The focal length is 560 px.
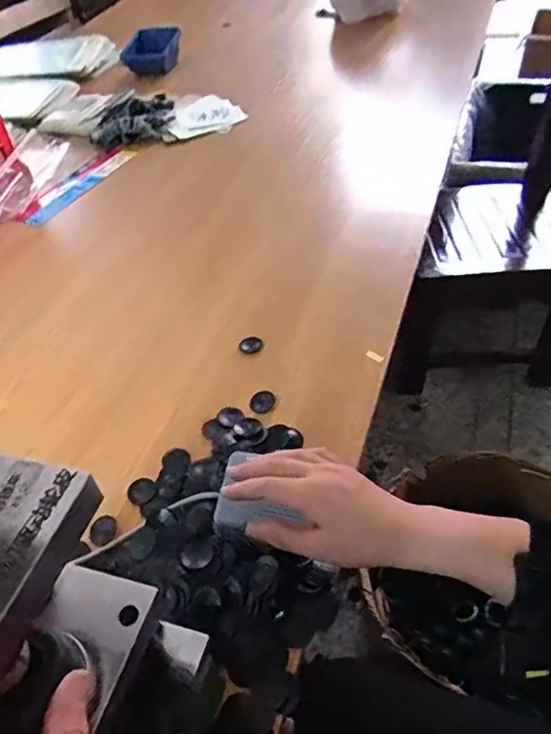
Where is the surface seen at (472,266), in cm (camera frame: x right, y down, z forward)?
(42.5, -21.4, 123.2)

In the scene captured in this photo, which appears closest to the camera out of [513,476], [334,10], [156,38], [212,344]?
[212,344]

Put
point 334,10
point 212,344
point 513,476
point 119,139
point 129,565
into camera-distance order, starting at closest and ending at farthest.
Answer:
point 129,565 → point 212,344 → point 513,476 → point 119,139 → point 334,10

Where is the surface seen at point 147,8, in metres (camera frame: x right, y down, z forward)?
(-0.351, -0.975, 1.589)

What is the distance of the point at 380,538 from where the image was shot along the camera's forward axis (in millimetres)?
399

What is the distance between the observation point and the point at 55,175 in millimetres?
1097

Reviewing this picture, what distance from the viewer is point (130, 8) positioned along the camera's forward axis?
1.634 m

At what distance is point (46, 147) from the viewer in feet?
3.743

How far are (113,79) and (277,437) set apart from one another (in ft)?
3.958

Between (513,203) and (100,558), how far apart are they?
1.123 meters

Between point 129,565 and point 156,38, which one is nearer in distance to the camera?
point 129,565

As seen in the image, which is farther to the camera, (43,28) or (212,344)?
(43,28)

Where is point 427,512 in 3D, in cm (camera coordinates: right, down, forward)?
(11.4, 11.0, 41.6)

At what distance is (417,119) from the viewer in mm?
1505

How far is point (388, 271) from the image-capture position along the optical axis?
865 millimetres

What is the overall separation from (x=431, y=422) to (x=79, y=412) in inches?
38.68

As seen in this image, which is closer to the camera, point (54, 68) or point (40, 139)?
point (40, 139)

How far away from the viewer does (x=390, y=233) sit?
81.7cm

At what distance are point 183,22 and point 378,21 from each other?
1.729ft

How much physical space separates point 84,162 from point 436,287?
817mm

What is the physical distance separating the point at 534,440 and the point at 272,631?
3.414ft

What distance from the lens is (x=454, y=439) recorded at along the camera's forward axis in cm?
140.6

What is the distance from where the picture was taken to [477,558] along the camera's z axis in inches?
15.44
